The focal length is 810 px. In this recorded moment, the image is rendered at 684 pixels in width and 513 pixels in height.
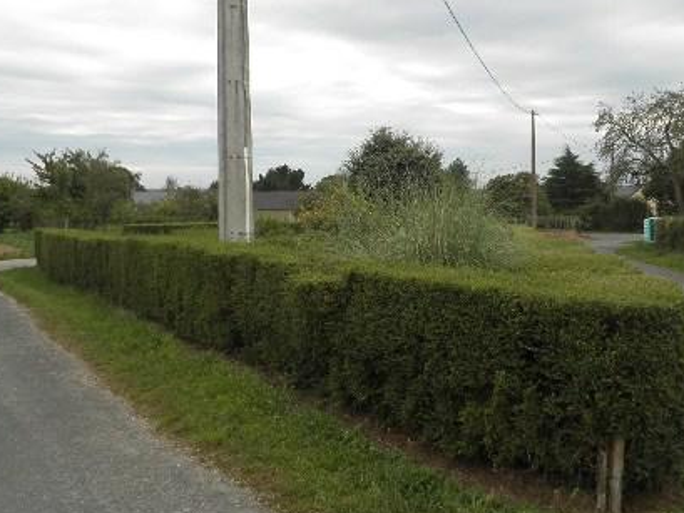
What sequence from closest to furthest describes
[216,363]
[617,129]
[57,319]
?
1. [216,363]
2. [57,319]
3. [617,129]

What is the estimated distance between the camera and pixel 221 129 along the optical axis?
9929mm

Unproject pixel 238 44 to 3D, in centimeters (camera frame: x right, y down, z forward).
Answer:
(-126, -259, 978)

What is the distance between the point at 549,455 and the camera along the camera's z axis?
4.34 m

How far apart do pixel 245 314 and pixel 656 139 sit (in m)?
42.4

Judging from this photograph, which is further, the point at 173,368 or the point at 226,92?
the point at 226,92

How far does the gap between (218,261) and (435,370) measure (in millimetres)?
3889

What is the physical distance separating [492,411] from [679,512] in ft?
3.53

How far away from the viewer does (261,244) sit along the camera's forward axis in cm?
939

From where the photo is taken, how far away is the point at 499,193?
8486 mm

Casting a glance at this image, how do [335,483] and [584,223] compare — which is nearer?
[335,483]

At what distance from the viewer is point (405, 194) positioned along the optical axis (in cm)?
829

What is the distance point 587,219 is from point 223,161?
174 feet

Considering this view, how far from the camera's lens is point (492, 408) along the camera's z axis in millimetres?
4426

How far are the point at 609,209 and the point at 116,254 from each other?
173ft

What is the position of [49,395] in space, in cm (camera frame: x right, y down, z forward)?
(-254, 120, 726)

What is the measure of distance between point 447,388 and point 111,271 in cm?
950

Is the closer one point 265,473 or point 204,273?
point 265,473

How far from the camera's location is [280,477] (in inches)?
189

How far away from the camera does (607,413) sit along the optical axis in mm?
4071

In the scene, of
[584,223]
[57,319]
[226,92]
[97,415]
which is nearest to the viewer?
[97,415]

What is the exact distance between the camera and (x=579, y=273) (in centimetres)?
576

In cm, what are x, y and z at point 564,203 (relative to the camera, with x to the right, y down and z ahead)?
(1786, -429, 6412)
